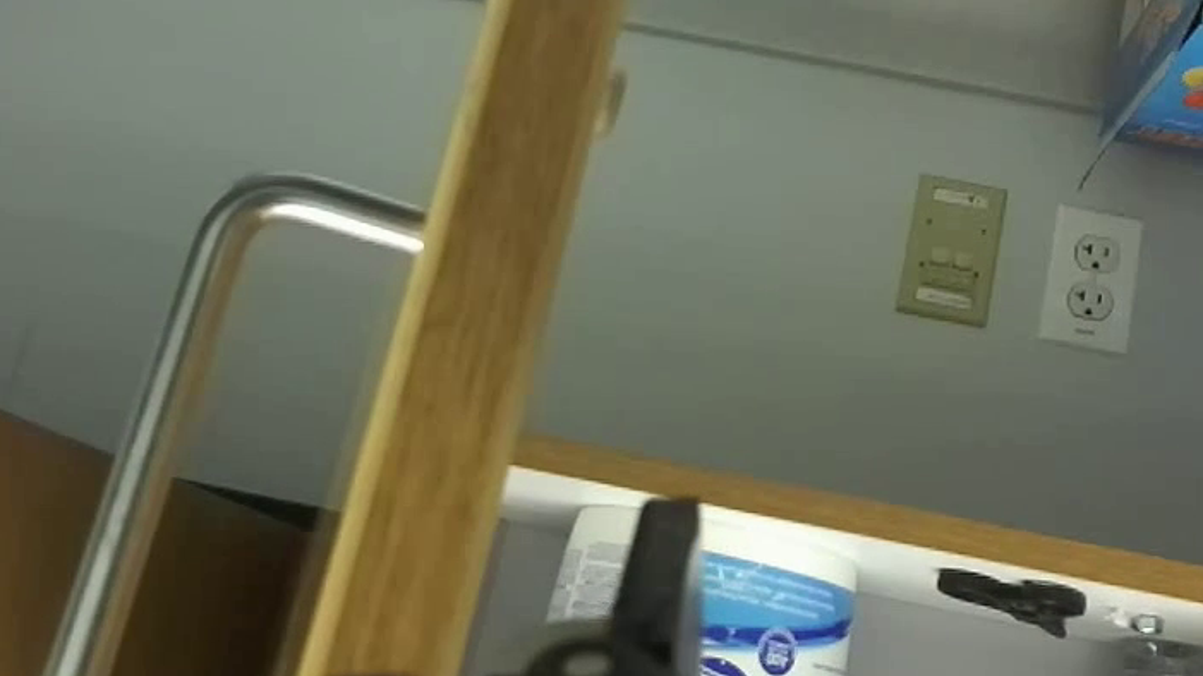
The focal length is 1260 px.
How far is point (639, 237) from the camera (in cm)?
100.3
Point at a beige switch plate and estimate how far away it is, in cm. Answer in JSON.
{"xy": [953, 249], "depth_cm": 100.0}
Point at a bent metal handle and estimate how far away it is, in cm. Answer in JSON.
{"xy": [124, 503], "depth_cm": 18.2}
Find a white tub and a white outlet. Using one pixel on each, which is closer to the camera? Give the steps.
White tub: pixel (781, 621), depth ≈ 64.1 cm
White outlet: pixel (1090, 280), depth ≈ 99.1 cm
Depths: 64.1 < 99.1
Closer: white tub
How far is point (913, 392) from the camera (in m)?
0.968
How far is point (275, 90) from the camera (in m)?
1.032
